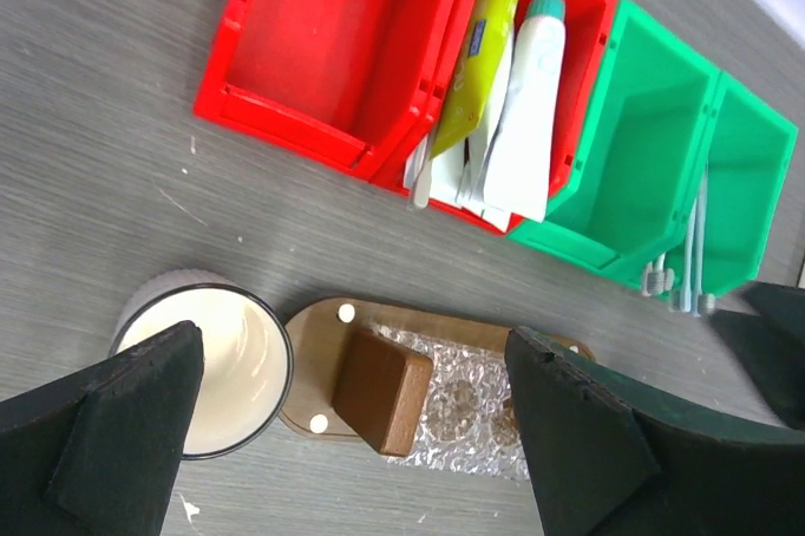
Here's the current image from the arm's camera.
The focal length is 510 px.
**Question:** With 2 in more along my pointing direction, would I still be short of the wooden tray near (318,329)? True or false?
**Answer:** True.

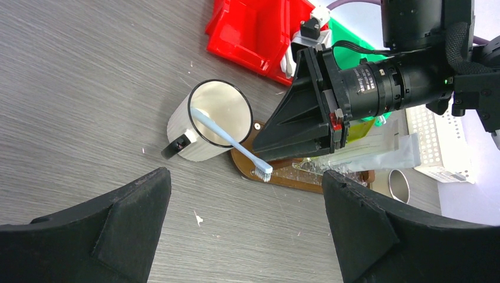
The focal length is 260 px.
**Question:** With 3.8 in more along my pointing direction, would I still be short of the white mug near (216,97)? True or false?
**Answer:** True.

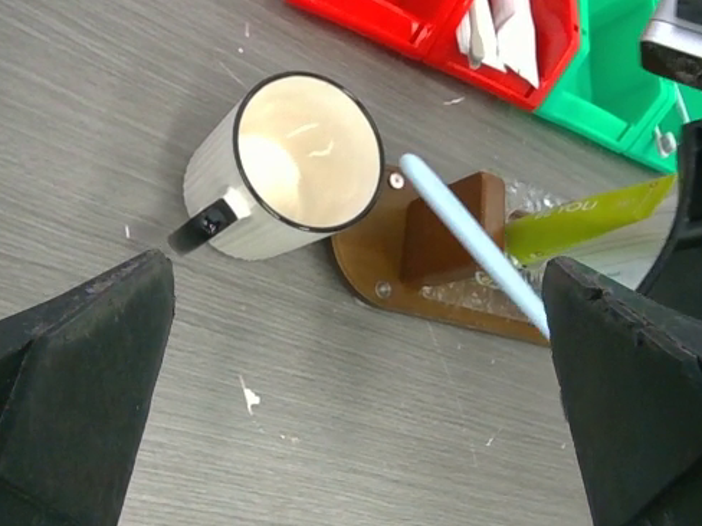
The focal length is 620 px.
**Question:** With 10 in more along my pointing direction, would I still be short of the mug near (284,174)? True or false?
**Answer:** False.

